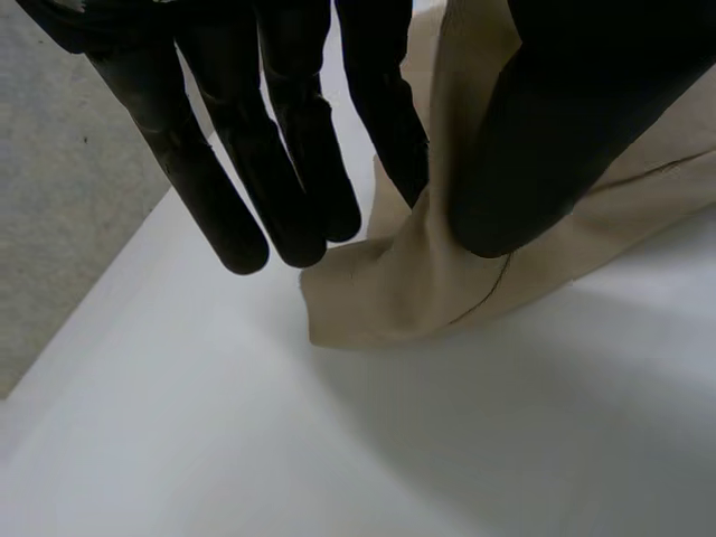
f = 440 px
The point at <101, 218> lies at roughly 0.496 m from the camera.
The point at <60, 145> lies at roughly 0.454 m from the camera.
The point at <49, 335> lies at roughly 0.482 m from the camera.
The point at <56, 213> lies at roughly 0.463 m from the camera.
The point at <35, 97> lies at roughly 0.430 m from the camera.
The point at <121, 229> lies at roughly 0.514 m from the camera.
